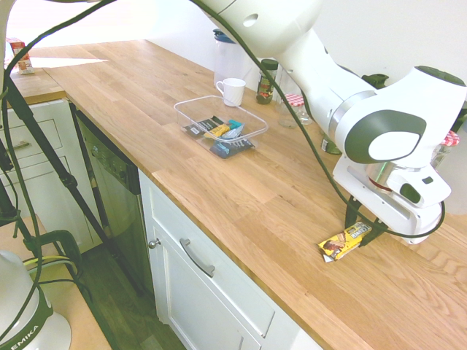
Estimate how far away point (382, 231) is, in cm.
52.3
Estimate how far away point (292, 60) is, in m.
0.39
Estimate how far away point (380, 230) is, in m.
0.52
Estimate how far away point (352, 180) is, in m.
0.55
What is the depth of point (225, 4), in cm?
24.1
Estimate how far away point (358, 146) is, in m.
0.37
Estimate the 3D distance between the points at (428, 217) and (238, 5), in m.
0.40
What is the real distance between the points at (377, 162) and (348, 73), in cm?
14.8
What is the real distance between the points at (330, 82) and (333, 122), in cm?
7.0
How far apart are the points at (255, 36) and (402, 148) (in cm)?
25.0
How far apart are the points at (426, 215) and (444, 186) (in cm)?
5.4
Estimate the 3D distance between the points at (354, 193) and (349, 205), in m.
0.04
